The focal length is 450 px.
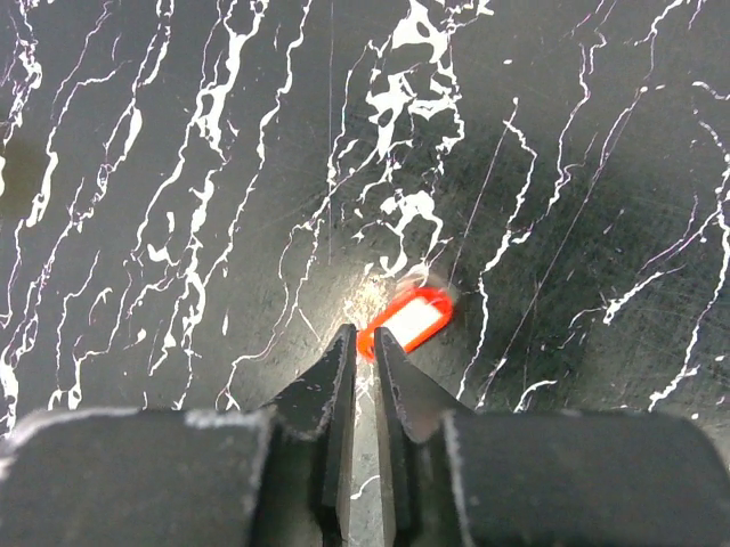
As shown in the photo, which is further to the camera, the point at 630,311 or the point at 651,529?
the point at 630,311

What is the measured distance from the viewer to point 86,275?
0.274m

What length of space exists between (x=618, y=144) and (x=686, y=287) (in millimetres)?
61

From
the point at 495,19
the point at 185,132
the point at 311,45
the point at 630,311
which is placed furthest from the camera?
the point at 185,132

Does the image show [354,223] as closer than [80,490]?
No

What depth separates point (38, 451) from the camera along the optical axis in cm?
3.2

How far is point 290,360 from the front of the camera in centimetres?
22.3

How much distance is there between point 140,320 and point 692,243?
0.272 metres

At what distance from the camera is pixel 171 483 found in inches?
1.43

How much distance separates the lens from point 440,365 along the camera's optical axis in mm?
197

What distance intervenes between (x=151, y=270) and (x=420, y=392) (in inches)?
8.47

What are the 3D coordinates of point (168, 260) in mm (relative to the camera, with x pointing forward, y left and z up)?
(252, 114, 10)

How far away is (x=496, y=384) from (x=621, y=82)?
0.132m

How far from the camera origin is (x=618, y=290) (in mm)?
173

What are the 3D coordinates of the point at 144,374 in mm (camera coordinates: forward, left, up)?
(255, 129, -55)

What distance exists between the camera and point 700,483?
0.101 ft

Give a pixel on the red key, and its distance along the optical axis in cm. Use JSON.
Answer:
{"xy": [407, 323], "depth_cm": 19.6}

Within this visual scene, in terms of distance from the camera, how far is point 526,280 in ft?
0.608
